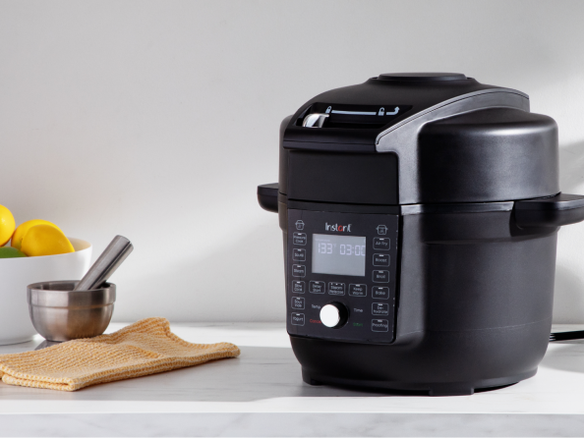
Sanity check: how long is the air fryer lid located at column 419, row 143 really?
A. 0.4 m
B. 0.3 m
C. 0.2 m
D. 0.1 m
B
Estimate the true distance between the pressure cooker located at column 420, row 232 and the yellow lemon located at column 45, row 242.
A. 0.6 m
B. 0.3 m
A
